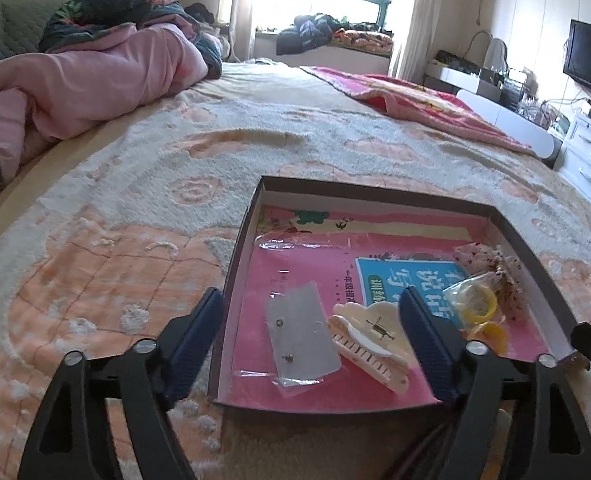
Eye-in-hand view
Input: Work out how much farther the spot at pixel <450, 145> lies from the camera than the spot at pixel <392, 249> does.
Output: About 286 millimetres.
Input: Work out how much farther the spot at pixel <287, 209> lies from the camera than the spot at pixel <417, 425> does.
Output: About 164 millimetres.
Input: Work out how much farther the spot at pixel <150, 36> lies from the camera than the spot at pixel <107, 147> does.
Output: About 112 millimetres.
